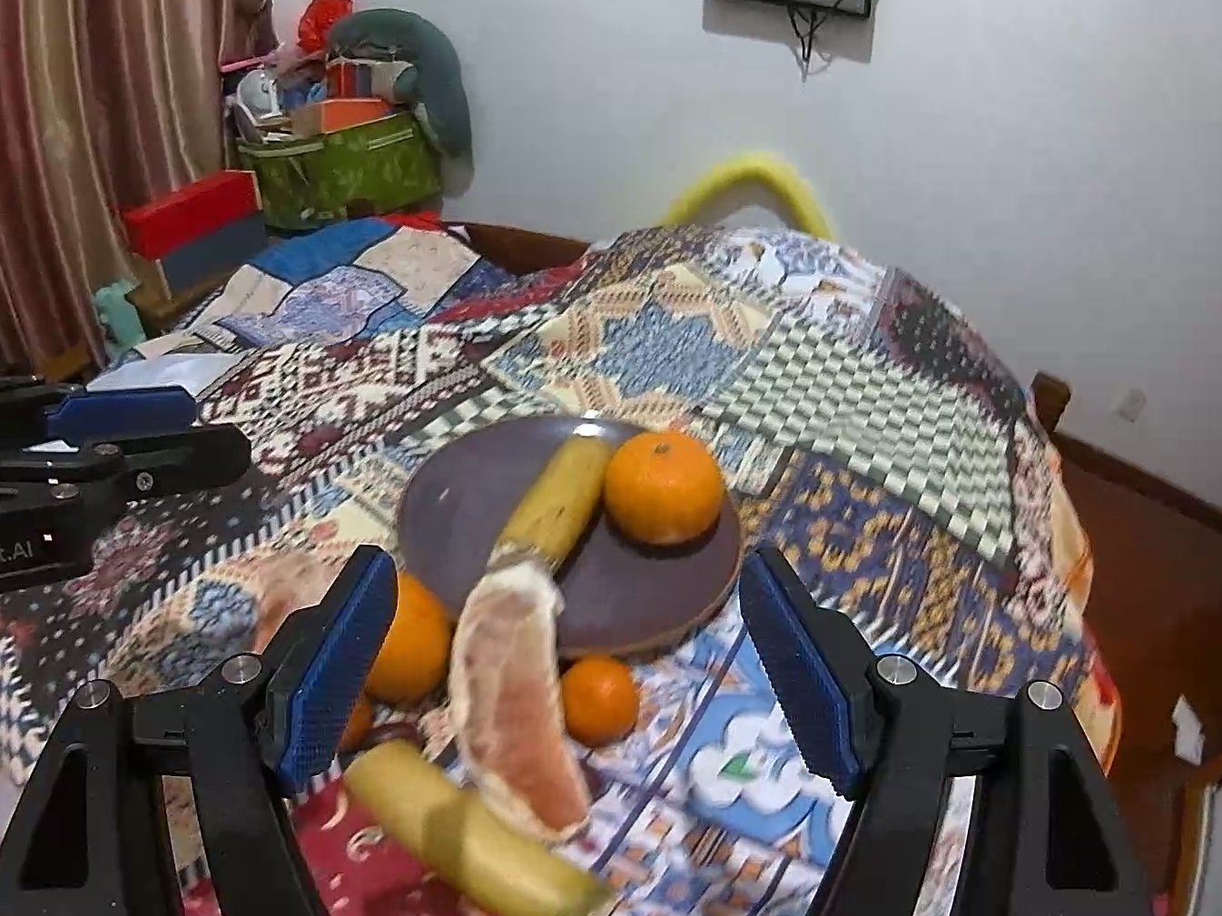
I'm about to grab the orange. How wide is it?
2.7 in
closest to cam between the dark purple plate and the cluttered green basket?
the dark purple plate
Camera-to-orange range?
11.3 in
